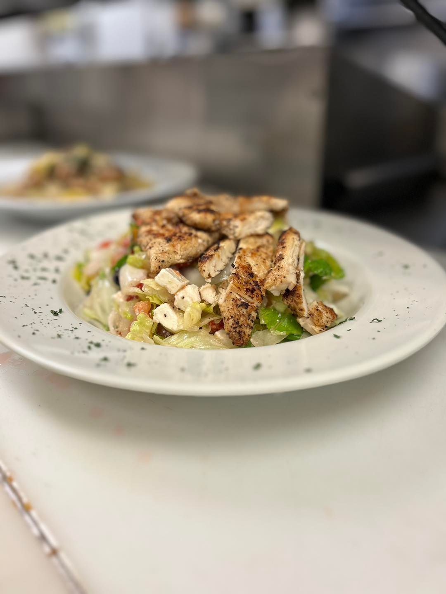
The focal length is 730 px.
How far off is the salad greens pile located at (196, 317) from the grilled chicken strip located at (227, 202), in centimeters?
~12.7 cm
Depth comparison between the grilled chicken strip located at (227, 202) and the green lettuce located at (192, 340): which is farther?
The grilled chicken strip
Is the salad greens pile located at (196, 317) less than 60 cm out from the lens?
Yep
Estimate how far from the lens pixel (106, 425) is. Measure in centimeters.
~38.9 cm
